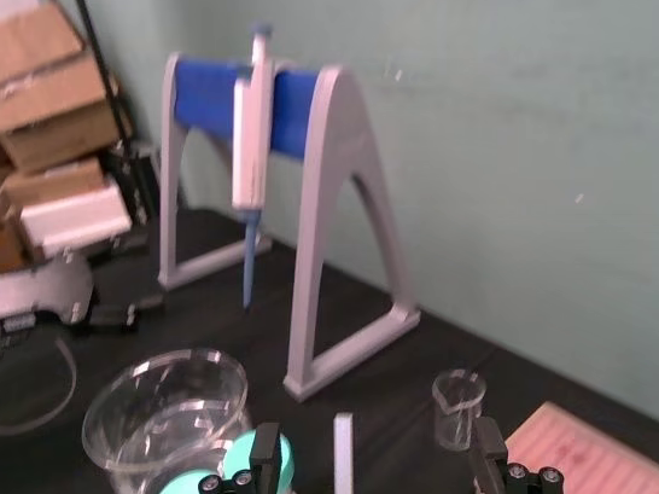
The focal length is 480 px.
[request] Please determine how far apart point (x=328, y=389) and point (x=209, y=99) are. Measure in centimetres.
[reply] 31.9 cm
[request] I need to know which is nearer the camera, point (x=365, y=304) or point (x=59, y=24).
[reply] point (x=365, y=304)
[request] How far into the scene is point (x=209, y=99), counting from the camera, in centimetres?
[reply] 50.6 cm
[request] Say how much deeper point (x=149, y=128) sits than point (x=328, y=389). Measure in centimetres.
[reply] 126.9 cm
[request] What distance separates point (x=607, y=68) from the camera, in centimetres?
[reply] 54.6 cm
